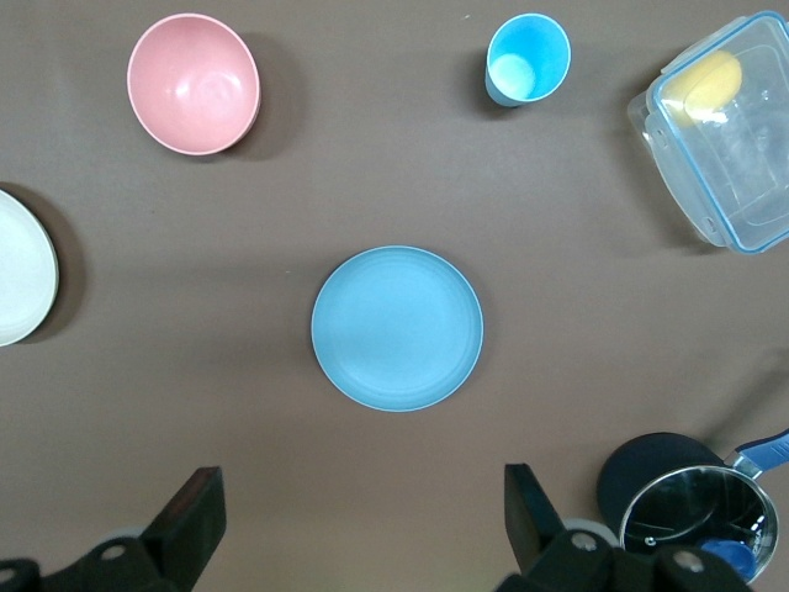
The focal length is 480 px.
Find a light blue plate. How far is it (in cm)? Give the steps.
Pixel: (397, 328)
Edges: (311, 329), (483, 329)
Size in pixels = 483 - 311 = 172 px
Physical size ≈ 20.3 cm
Distance from the camera = focal length × physical size / size in pixels = 480 × 20.3 / 172 = 56.7 cm
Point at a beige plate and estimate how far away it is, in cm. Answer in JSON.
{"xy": [19, 265], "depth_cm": 54.2}
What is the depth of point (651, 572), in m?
0.099
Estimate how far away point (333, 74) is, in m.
0.522
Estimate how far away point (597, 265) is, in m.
0.552
